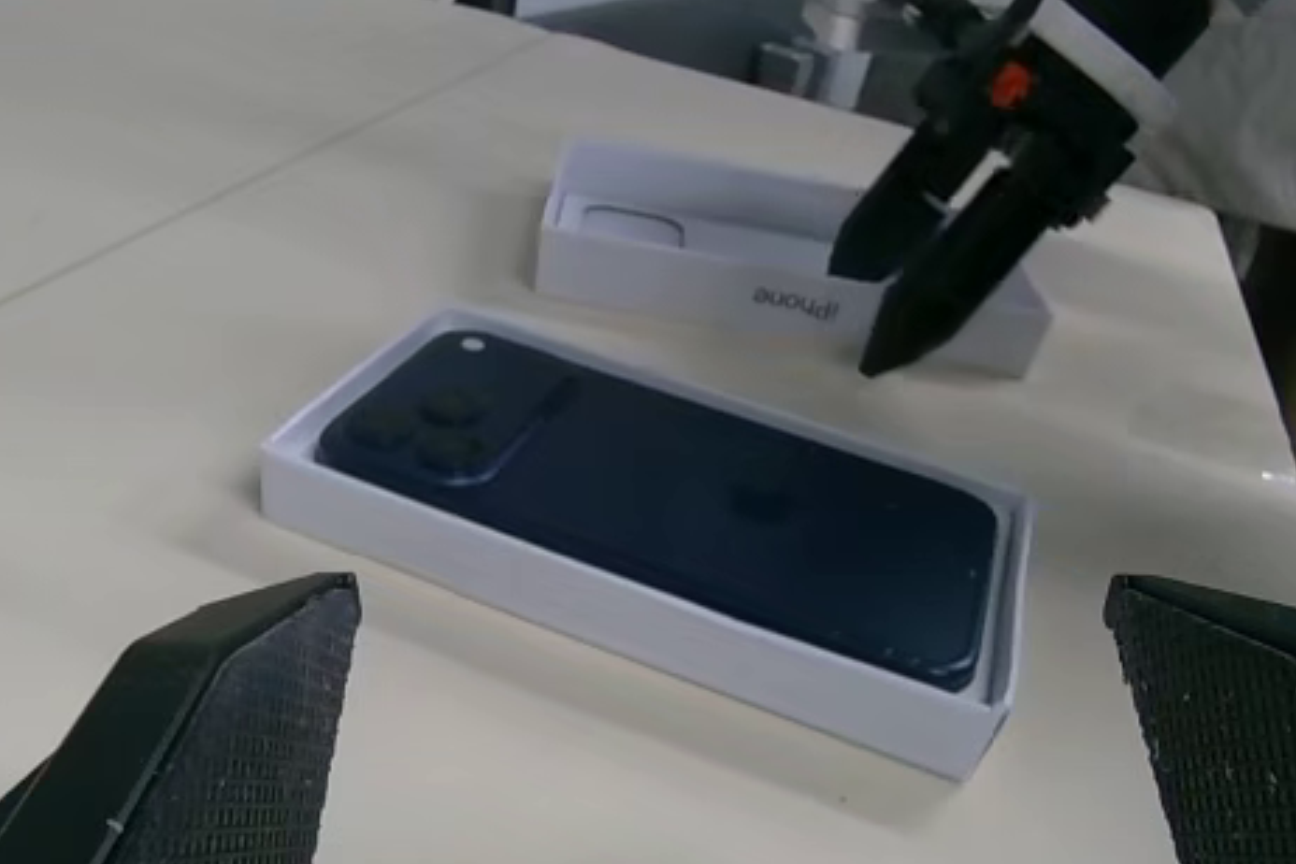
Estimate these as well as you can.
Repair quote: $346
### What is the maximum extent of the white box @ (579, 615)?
The span of the white box @ (579, 615) along its longest direction is 0.167 metres.

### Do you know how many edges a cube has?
A cube has 12 edges.

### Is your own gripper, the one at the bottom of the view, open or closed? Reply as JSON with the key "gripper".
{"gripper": "open"}

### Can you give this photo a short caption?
Robot grippers around a boxed smartphone

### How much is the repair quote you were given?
$346

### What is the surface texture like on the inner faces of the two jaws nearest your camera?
They have a fine grid-like, ridged texture.

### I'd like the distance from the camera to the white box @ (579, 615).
The camera is separated from the white box @ (579, 615) by 0.235 metres.

